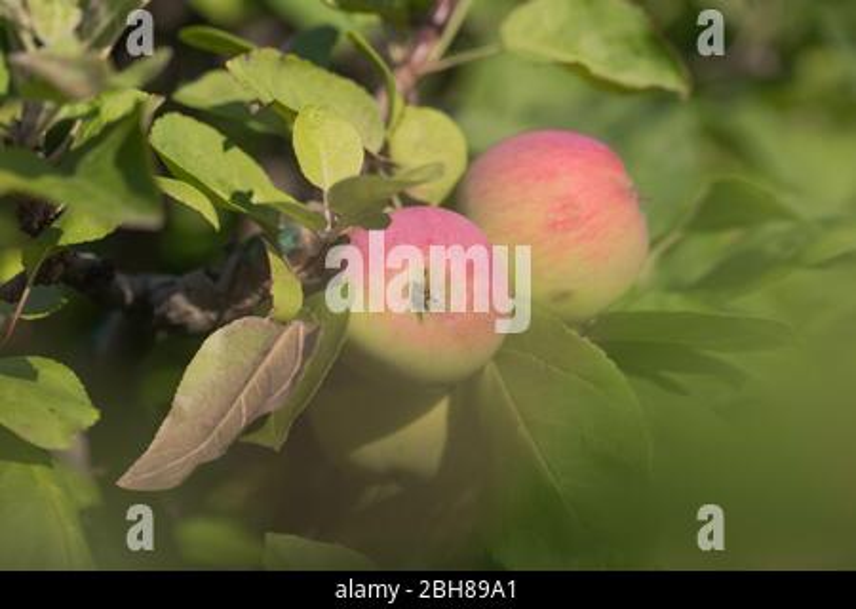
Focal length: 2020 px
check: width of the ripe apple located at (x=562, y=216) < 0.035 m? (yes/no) No.
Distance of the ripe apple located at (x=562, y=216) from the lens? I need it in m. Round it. Approx. 0.63 m.
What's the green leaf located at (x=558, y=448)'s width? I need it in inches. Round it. Approx. 2 in.
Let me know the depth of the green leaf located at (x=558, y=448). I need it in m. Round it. Approx. 0.59 m.
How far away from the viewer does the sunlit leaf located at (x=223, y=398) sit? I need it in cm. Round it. Approx. 56 cm.
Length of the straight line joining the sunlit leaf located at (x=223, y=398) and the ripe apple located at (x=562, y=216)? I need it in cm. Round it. Approx. 13 cm.
